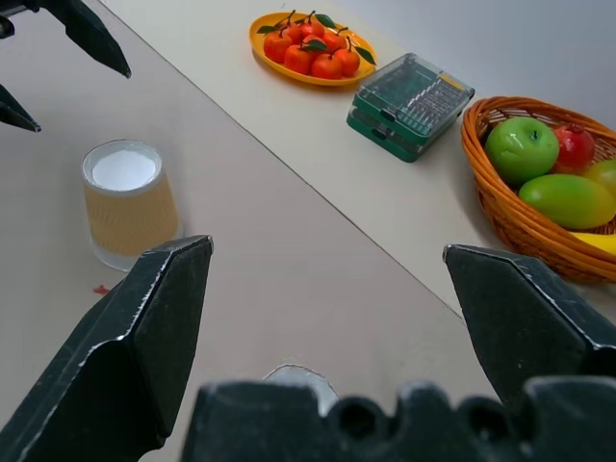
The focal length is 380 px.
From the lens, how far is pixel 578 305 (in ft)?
0.210

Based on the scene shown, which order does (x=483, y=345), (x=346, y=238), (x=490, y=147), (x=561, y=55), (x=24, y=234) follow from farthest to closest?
(x=561, y=55) > (x=490, y=147) > (x=346, y=238) > (x=24, y=234) > (x=483, y=345)

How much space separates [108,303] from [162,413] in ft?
0.070

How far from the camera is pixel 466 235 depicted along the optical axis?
0.410 m

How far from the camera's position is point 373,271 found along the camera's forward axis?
35.6cm

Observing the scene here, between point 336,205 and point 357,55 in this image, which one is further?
point 357,55

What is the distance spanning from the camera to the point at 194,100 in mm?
454

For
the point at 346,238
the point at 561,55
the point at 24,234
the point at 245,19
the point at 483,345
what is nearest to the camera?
the point at 483,345

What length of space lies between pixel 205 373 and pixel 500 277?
23.6cm

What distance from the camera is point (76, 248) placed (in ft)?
0.985

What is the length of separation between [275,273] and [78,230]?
167mm

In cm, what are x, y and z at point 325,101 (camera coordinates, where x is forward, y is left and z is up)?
(51.3, -3.0, 17.3)

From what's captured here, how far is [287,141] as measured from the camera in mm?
446

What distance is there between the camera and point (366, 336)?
0.313m

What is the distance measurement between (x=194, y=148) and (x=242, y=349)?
0.224m

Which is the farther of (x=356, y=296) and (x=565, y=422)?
(x=356, y=296)

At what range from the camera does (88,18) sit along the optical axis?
10.38 inches

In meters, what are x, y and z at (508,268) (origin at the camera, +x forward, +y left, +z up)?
(0.075, -0.040, -0.008)

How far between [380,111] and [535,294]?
417 millimetres

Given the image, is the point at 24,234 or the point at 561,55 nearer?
the point at 24,234

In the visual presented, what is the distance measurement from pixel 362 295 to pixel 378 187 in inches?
5.70

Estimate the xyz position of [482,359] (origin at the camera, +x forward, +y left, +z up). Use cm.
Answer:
(8.4, -4.0, -2.9)

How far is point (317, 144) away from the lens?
0.454 meters
